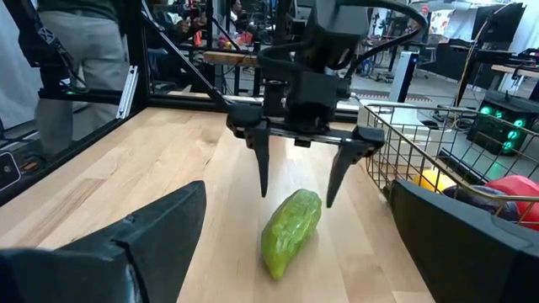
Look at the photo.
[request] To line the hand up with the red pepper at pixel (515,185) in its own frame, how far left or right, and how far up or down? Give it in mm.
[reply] Right by 274 millimetres, down by 90 millimetres.
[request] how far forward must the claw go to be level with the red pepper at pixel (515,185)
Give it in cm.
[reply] Approx. 18 centimetres.
